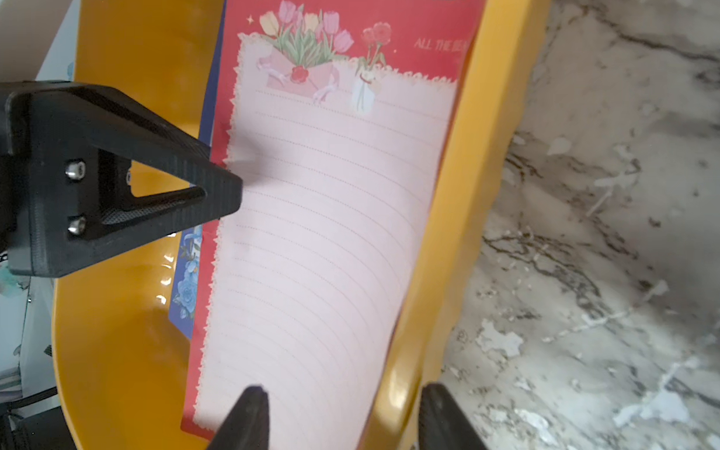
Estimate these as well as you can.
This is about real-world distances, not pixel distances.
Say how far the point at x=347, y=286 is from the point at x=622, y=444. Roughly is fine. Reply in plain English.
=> The distance from the point at x=347, y=286 to the point at x=622, y=444 is 10 cm.
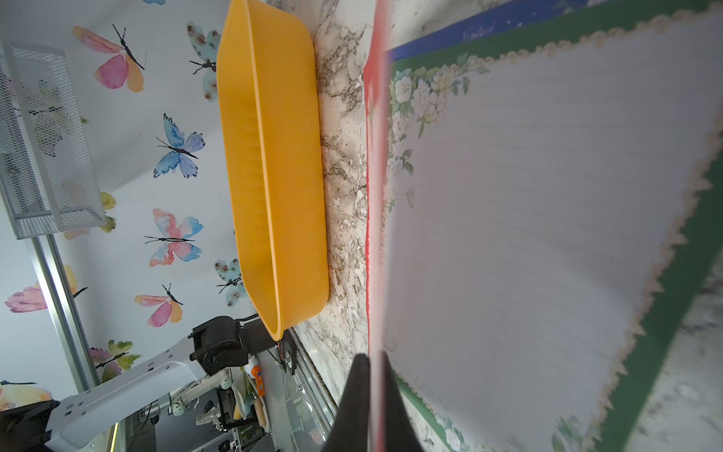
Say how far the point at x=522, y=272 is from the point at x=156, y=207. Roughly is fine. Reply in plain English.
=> The distance from the point at x=522, y=272 to the point at x=156, y=207 is 78 cm.
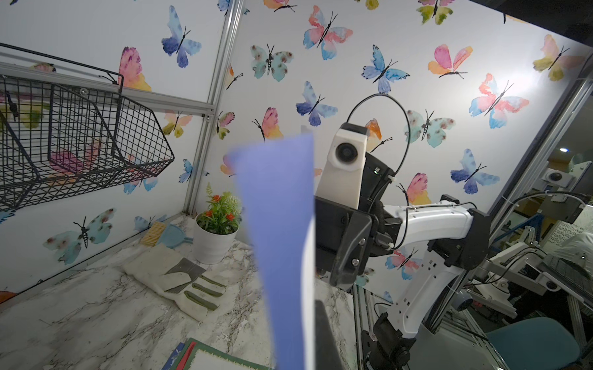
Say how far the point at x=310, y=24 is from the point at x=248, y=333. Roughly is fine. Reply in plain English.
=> The distance from the point at x=310, y=24 to the point at x=248, y=333 is 85 cm.
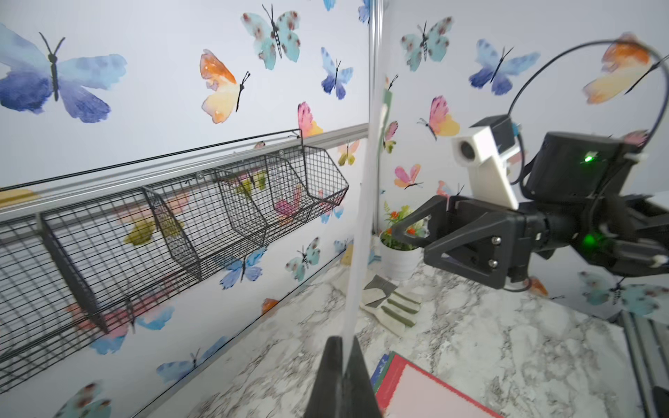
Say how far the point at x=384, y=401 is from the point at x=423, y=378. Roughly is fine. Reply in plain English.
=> The distance from the point at x=384, y=401 to the point at x=423, y=378 is 9 cm.
